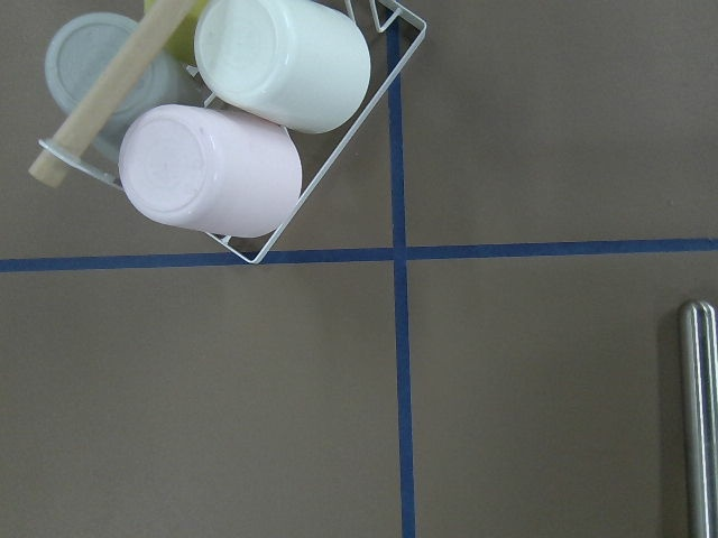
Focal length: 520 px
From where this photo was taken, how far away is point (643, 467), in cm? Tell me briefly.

Somewhere near 38.5 cm.

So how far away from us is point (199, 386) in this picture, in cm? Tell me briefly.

The camera is 40.1 cm from point (199, 386).

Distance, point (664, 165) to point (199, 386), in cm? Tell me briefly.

That's roughly 39.4 cm.

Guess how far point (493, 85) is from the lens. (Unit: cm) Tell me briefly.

I'd estimate 40.5 cm.

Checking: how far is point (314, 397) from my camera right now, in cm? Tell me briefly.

Somewhere near 39.7 cm.

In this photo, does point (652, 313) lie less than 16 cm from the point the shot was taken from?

no

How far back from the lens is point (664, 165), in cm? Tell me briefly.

Roughly 39.6 cm.

